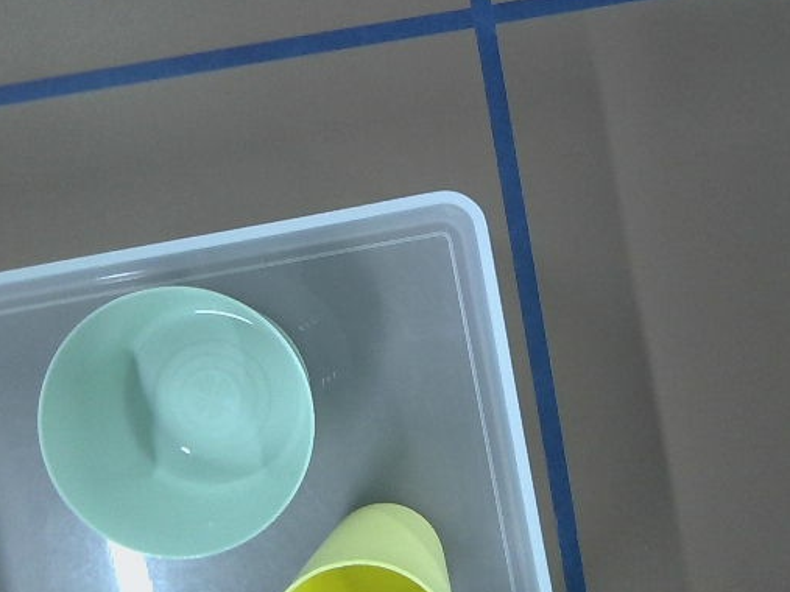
Say the depth of the cup near (368, 561).
=> 28 cm
How broad is the bowl near (175, 421)?
=> 12 cm
Give me the range from the camera to the bowl near (175, 421).
=> 35 cm
